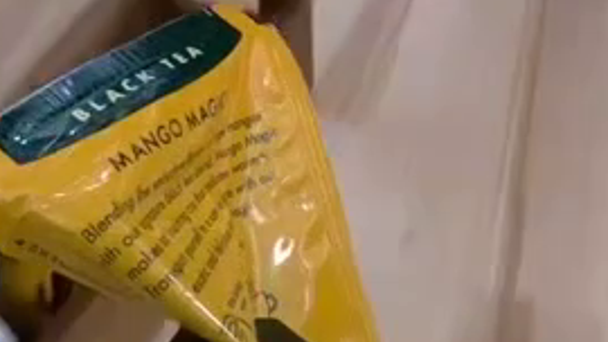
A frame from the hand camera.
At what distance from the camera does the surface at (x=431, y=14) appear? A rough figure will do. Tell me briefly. Looking through the camera, the surface at (x=431, y=14) is about 349 millimetres away.
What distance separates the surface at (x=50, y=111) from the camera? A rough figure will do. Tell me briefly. The surface at (x=50, y=111) appears at a camera distance of 90 millimetres.
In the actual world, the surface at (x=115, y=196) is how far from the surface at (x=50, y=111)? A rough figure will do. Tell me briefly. Measured in 3D, the distance from the surface at (x=115, y=196) to the surface at (x=50, y=111) is 14 millimetres.
